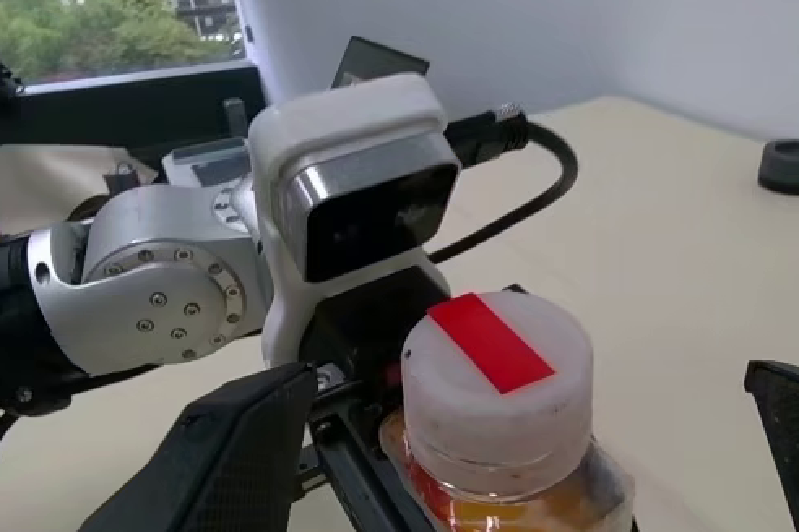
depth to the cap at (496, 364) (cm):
13.1
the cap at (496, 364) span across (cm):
3.8
